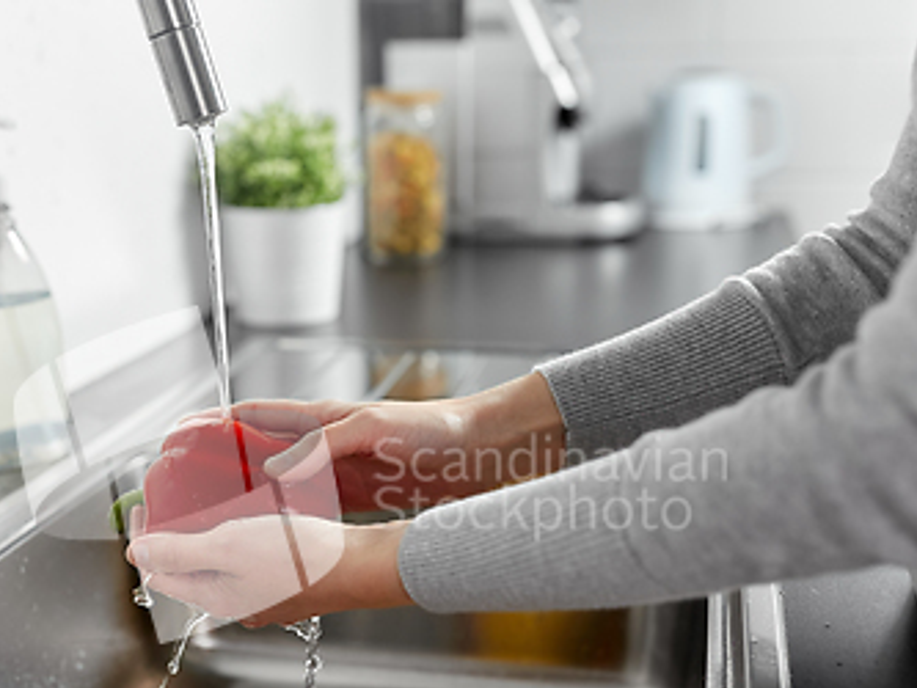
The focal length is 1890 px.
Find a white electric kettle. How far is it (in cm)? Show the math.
Position in the image: (711, 149)
Edges: (676, 227), (742, 78)
Apparent size = √((742 - 676)² + (227 - 78)²) = 163 px
Real size ≈ 17.8 cm
Distance = focal length · real size / apparent size = 1890 · 17.8 / 163 = 206.4 cm
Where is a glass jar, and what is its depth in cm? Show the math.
Position in the image: (406, 177)
Edges: (403, 92), (408, 262)
Apparent size = √((408 - 403)² + (262 - 92)²) = 170 px
Real size ≈ 17.0 cm
Distance = focal length · real size / apparent size = 1890 · 17.0 / 170 = 189.0 cm
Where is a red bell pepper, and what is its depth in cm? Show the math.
Position in the image: (227, 480)
Edges: (144, 477), (334, 482)
Apparent size = √((334 - 144)² + (482 - 477)²) = 190 px
Real size ≈ 9.2 cm
Distance = focal length · real size / apparent size = 1890 · 9.2 / 190 = 91.5 cm
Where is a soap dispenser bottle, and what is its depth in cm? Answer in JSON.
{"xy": [4, 334], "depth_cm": 114.6}
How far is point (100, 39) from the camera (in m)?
1.357
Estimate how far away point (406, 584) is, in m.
0.851
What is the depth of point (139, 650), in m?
1.152
